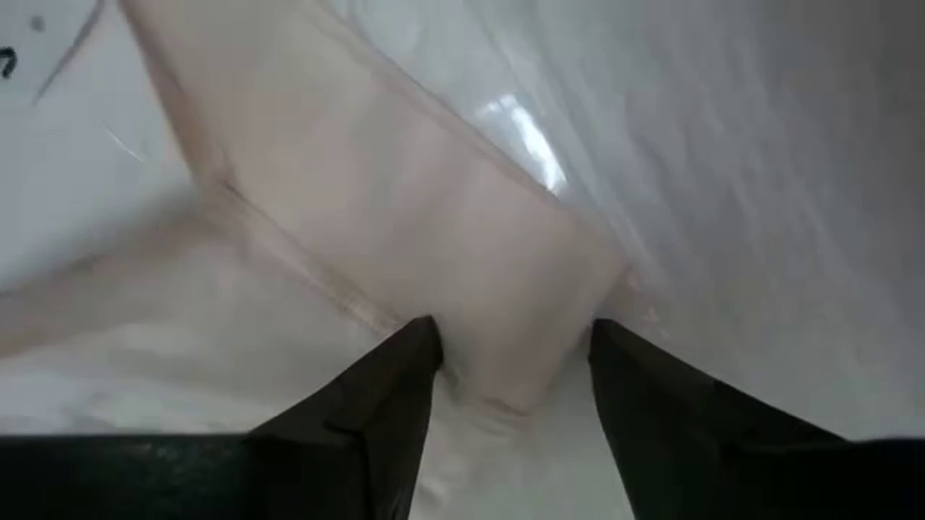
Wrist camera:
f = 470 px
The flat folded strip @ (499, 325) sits 0.3 inches from the gripper's fingertips.
